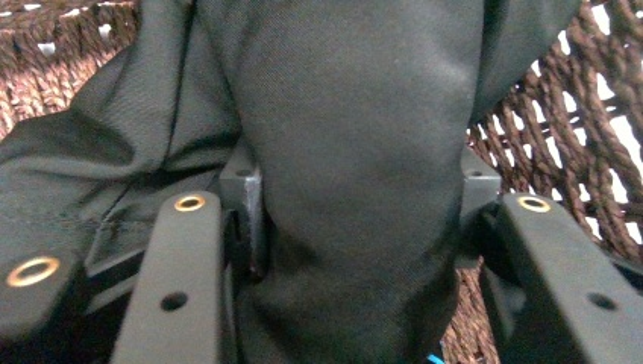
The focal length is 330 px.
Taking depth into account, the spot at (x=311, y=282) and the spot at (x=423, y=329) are 33 mm apart.
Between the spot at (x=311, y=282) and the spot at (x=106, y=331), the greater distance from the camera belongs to the spot at (x=311, y=282).
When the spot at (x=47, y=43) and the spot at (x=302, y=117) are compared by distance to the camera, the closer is the spot at (x=302, y=117).
